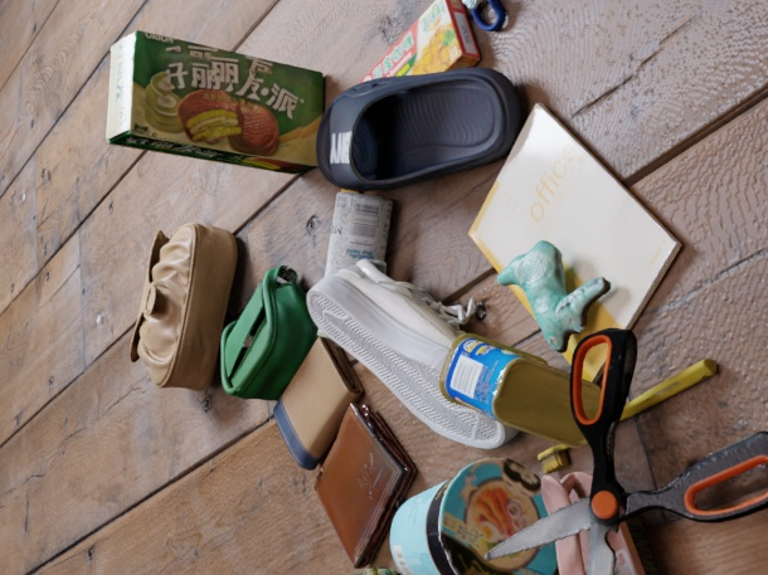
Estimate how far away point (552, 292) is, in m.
0.913
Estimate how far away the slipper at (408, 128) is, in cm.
109.4
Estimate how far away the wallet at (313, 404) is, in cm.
120.9
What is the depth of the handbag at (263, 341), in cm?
128.4
